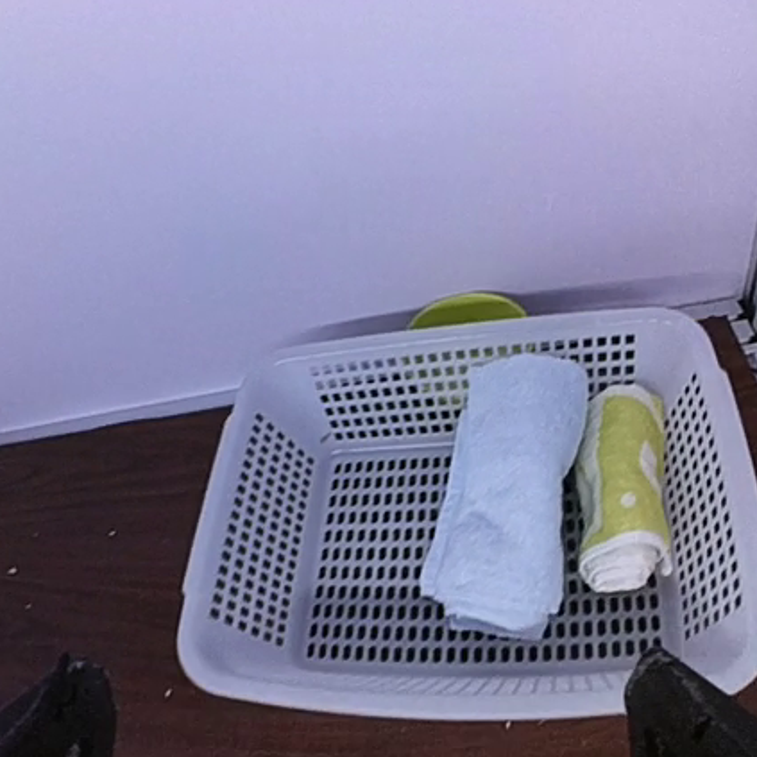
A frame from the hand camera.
What is the remaining forward travel for the fingers to reach the white perforated plastic basket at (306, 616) in meters? No need to be exact. 0.26
How far must I translate sideways so my jaws align with the white perforated plastic basket in meters? No need to be exact. left by 0.04
how much further does the gripper need to advance to be level with the towel at (494, 564)
I need it in meters. No need to be exact. 0.21
